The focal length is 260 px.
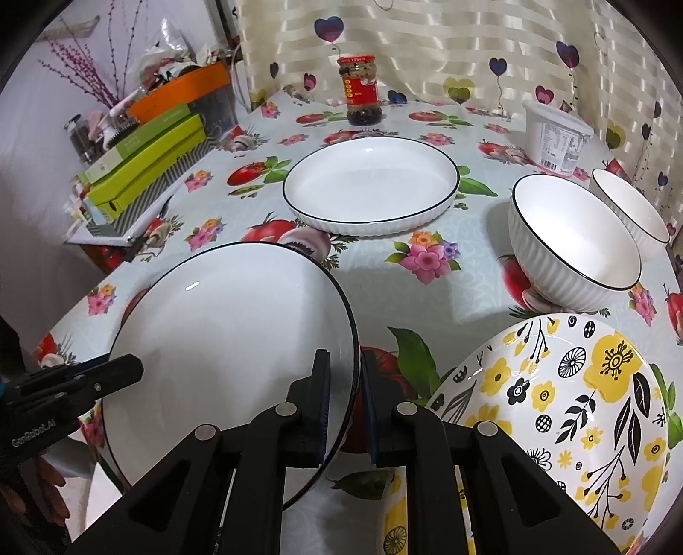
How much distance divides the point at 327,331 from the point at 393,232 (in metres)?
0.11

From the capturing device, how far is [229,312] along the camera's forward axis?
175 mm

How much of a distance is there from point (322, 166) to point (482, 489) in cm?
31.8

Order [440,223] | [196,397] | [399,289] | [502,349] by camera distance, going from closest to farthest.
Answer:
[502,349]
[196,397]
[399,289]
[440,223]

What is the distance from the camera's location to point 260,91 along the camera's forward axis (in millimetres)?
454

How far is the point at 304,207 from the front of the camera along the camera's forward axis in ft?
0.85

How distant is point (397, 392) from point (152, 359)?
174 millimetres

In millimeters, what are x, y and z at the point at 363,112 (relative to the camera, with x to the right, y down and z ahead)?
(40, -315, 389)

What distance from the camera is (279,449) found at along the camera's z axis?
6.1 centimetres

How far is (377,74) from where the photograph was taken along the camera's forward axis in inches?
17.03

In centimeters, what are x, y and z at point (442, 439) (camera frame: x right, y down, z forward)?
(2.8, 4.1, 6.1)

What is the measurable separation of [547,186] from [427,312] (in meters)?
0.15

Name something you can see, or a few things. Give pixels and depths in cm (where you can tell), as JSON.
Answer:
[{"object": "sauce jar", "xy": [361, 90], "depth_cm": 35.4}, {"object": "white tub", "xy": [555, 141]}, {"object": "yellow flowered plate", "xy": [568, 410]}]

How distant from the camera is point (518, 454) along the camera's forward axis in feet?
0.17

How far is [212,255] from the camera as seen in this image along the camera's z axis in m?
0.18

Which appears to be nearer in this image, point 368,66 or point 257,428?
point 257,428

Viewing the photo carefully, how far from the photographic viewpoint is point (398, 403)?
0.08m

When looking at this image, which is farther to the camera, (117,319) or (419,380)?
(117,319)
